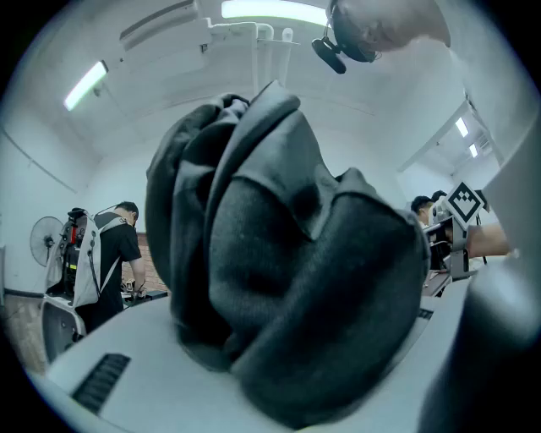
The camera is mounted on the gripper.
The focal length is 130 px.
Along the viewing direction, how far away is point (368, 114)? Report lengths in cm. 163.4 cm or so.
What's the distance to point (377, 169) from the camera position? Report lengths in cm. The camera is 167.8 cm from point (377, 169).
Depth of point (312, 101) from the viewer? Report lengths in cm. Depth: 148.4 cm.
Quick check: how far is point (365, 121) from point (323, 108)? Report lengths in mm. Around 968 mm, point to point.
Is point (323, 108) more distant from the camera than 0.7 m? yes
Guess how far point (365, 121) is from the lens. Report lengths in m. It's 1.755 m away.
